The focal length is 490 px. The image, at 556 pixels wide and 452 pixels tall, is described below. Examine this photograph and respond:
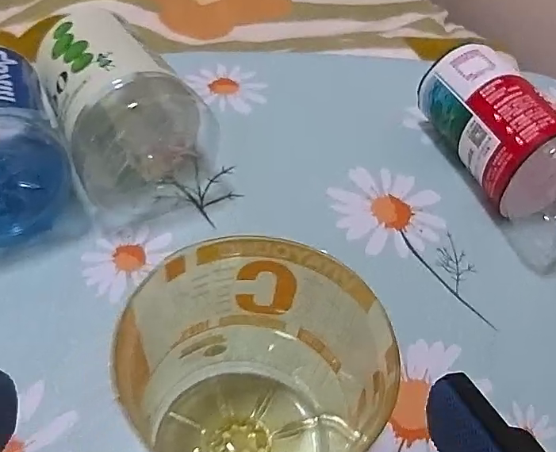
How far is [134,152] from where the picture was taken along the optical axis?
202mm

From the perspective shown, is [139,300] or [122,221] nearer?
[139,300]

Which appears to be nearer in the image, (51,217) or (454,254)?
(51,217)

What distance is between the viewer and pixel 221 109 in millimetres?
279

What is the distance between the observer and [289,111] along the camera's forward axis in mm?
287

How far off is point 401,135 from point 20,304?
228mm

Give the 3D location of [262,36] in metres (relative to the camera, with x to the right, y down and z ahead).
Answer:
(-0.020, -0.299, 0.730)

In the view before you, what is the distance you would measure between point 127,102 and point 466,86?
179mm

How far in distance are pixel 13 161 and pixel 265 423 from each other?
136 mm

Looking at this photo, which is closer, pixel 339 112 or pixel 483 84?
pixel 483 84

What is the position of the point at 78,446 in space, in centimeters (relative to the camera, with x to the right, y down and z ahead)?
(-6.7, 7.6, 14.5)

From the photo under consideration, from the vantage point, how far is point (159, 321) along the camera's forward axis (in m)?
0.115

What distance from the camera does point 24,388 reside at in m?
0.155

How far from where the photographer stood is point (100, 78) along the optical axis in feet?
0.617

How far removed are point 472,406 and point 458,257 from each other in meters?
0.142

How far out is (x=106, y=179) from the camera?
0.207 metres

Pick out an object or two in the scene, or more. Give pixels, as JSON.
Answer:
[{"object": "yellow plastic cup", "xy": [255, 383]}]

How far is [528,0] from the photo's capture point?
797 millimetres
